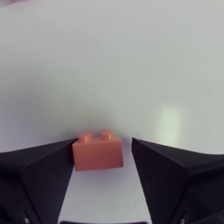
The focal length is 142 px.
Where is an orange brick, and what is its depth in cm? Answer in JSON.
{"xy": [98, 152], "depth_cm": 9.8}
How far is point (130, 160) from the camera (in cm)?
11.7
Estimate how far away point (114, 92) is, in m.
0.122
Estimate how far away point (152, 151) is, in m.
0.078
